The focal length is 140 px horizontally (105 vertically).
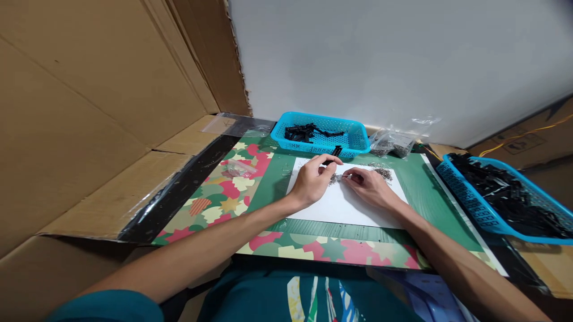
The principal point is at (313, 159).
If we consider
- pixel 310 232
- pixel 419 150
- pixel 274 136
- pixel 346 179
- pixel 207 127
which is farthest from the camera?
pixel 419 150

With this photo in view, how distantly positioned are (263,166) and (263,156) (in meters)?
0.05

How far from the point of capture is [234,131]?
0.46m

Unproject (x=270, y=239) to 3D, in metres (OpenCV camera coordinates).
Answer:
(-0.076, 0.187, 0.253)

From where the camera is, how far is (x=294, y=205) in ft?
0.79

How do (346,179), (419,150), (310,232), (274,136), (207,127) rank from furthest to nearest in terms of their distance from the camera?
(419,150) → (207,127) → (274,136) → (346,179) → (310,232)

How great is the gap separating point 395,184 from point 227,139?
51.2 centimetres

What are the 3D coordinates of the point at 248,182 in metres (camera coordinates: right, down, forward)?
(-0.148, 0.068, 0.331)

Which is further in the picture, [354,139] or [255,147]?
[354,139]

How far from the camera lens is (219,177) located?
33.0 centimetres

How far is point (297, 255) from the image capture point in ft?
0.79

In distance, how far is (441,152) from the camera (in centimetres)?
53.7

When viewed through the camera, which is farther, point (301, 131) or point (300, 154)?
point (301, 131)

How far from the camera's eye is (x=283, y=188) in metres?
0.33

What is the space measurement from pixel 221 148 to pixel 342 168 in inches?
13.56

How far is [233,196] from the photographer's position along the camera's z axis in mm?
300

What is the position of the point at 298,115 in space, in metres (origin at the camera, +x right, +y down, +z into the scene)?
(-0.053, -0.212, 0.517)

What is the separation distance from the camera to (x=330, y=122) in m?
0.51

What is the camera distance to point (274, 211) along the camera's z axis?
23.1 centimetres

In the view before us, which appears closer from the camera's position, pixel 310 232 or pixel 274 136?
pixel 310 232

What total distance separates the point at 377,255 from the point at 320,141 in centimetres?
39.5

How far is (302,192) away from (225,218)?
0.16m

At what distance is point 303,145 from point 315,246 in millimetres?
308
